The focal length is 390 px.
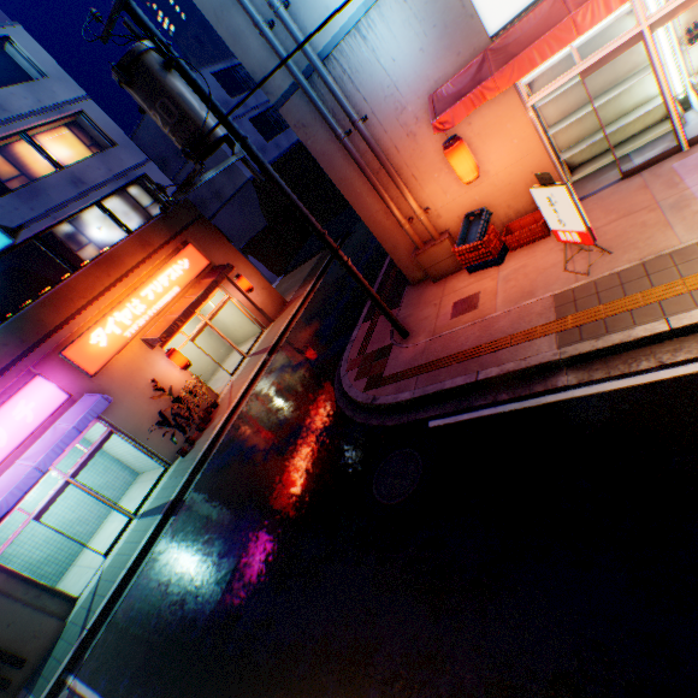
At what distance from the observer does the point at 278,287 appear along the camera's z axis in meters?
25.1

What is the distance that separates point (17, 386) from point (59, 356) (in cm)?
135

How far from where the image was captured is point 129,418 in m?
13.5

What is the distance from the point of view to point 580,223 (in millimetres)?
6180

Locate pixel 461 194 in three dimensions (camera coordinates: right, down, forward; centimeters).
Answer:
(268, -369, 899)

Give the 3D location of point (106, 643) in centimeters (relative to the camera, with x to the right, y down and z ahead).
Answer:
(-554, 672, 914)

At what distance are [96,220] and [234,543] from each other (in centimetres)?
1341

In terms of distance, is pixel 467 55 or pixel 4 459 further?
pixel 4 459

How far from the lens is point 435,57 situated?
7344 millimetres

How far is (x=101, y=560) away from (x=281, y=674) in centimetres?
967

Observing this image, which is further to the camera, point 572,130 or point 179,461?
point 179,461

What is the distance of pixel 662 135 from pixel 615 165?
99cm

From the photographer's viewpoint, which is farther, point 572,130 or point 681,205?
point 572,130

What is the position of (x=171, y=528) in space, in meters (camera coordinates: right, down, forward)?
(-4.97, 5.02, 11.06)

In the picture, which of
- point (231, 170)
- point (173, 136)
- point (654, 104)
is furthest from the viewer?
point (231, 170)

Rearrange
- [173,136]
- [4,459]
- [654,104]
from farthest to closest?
[4,459] → [654,104] → [173,136]

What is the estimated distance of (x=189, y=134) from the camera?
6150 mm

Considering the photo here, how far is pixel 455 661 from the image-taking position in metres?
4.24

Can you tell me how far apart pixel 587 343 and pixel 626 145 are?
20.3 feet

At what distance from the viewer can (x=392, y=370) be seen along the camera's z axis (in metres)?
8.74

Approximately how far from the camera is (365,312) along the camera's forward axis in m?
12.2

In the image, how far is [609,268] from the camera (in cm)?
642

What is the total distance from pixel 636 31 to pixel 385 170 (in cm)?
493
